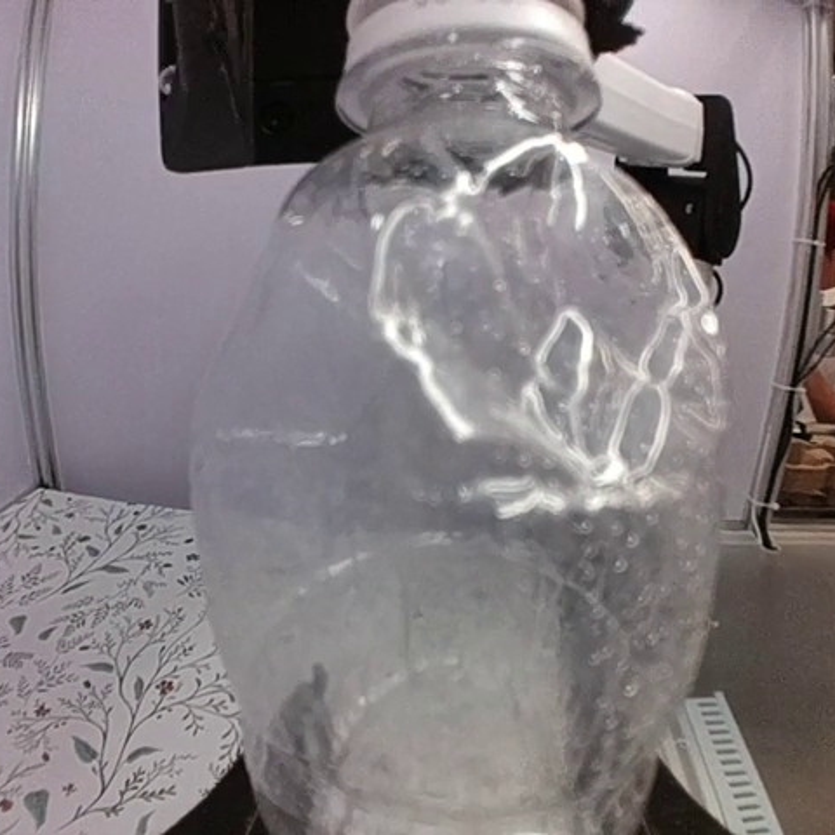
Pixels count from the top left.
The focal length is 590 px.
In the end effector's frame, what displacement reaches the bottle? Tell me briefly.

Move 0.1 cm to the right, 6.1 cm up and 1.1 cm back.

